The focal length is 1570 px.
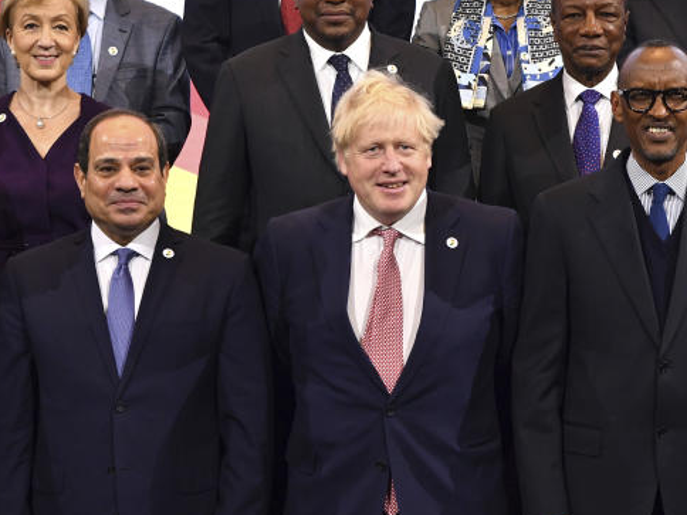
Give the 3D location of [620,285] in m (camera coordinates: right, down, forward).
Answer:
(0.64, 0.07, 3.63)

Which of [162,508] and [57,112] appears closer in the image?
[162,508]

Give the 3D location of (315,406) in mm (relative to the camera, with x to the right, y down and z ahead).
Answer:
(-64, 343, 3637)

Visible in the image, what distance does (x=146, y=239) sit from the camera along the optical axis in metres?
3.72

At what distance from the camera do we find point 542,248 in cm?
369

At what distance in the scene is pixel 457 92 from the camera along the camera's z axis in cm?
438

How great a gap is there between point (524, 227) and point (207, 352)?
41.7 inches

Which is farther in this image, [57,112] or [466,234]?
[57,112]

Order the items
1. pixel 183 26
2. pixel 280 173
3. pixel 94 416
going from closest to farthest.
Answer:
pixel 94 416, pixel 280 173, pixel 183 26

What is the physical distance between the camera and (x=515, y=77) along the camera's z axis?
480 cm

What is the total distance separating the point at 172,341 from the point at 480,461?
30.1 inches

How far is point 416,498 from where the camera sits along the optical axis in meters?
3.59

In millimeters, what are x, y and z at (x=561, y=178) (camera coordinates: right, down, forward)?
(595, -217, 4282)

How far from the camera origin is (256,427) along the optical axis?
144 inches

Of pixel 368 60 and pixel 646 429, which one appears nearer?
pixel 646 429

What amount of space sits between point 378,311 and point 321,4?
111 centimetres

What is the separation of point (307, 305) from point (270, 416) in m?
0.28

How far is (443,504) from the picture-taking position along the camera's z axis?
3.60m

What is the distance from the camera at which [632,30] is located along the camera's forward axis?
4932mm

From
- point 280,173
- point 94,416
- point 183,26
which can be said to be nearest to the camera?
point 94,416

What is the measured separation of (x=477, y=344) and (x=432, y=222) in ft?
1.02

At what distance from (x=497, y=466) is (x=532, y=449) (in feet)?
0.32

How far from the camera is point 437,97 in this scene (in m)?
4.30
